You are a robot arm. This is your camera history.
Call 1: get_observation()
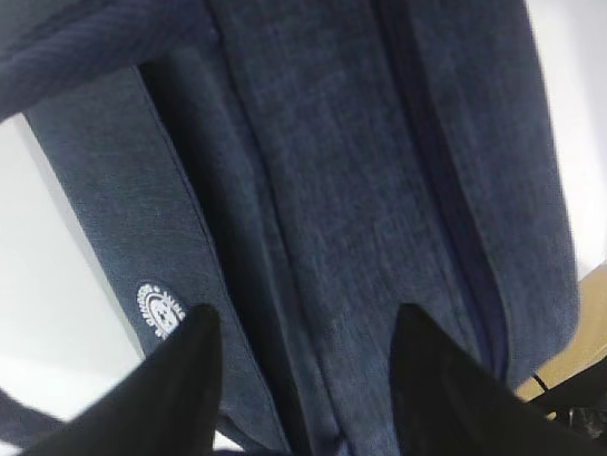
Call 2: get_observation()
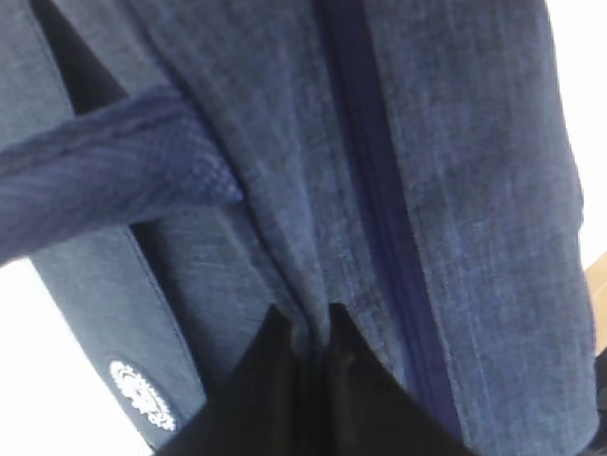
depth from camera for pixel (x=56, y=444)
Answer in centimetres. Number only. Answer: 25.8
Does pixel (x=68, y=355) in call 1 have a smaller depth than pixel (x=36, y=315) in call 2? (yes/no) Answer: No.
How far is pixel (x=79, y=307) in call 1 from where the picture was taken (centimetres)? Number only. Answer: 28.3
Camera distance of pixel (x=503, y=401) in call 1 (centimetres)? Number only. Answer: 8.2
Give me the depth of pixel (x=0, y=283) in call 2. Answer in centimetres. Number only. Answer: 23.0
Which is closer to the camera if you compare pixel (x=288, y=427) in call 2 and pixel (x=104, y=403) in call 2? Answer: pixel (x=288, y=427) in call 2
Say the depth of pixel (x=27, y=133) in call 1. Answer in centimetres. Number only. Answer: 25.6
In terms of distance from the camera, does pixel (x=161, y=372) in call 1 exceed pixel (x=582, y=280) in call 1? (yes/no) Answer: No.
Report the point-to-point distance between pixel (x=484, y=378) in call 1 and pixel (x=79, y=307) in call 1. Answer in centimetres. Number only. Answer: 24.1
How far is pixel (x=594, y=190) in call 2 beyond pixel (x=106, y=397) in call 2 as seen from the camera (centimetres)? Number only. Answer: 19.0
